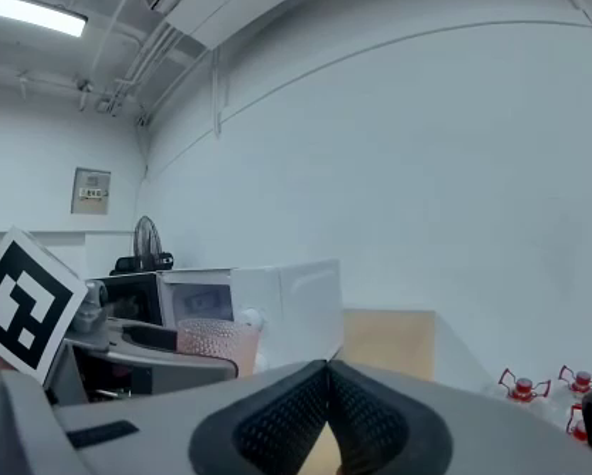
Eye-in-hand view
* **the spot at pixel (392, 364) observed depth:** 407 mm
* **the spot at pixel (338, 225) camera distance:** 1005 mm
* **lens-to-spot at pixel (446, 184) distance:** 724 mm
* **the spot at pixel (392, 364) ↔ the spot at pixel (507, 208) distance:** 736 mm
